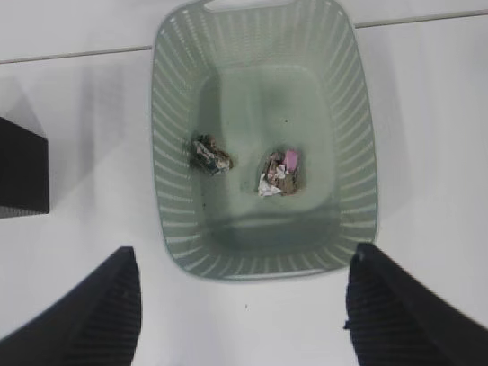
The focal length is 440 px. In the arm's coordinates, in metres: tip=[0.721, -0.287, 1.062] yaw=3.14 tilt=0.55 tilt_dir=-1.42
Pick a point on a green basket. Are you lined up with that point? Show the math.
Green basket: pixel (258, 69)
Spot straight below the gripper: (265, 228)
Offset right in the picture ≈ -0.003 m
Offset up in the picture ≈ 0.146 m
Picture right, in the arm's axes = (cos(yaw), sin(yaw)) = (cos(3.14), sin(3.14)) = (-1.000, 0.002)
Picture up, in the arm's axes = (-sin(yaw), cos(yaw)) = (-0.002, -1.000)
Move = offset right · picture right + offset up · picture up = -0.003 · (-1.000, 0.002) + 0.146 · (-0.002, -1.000) = (0.003, -0.146) m
Goal = tip + move = (0.721, -0.287) + (0.003, -0.146) = (0.724, -0.433) m
Distance to move = √(0.003² + (-0.146)²) = 0.146 m
Lined up (within 0.02 m)? 0.146 ≥ 0.02, so no
